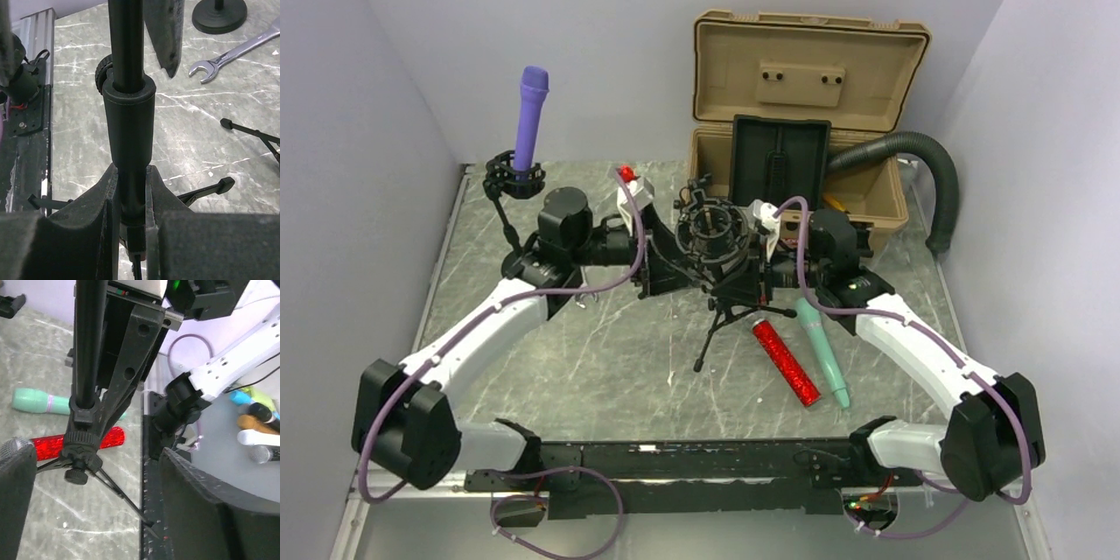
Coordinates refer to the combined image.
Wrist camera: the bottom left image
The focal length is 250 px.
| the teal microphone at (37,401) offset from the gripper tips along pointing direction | 23.7 cm |
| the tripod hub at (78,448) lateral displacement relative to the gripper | Left 1.2 cm |
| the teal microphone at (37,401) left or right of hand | Left |
